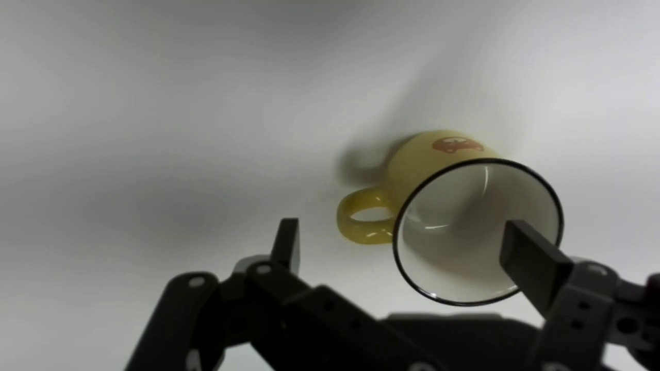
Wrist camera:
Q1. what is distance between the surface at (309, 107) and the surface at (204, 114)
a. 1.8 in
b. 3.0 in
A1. b

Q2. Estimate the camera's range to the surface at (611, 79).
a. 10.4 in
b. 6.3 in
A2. a

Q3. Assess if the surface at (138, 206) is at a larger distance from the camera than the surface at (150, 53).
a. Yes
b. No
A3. a

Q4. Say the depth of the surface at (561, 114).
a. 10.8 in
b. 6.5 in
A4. a

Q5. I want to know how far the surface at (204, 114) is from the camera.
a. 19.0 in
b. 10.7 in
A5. b

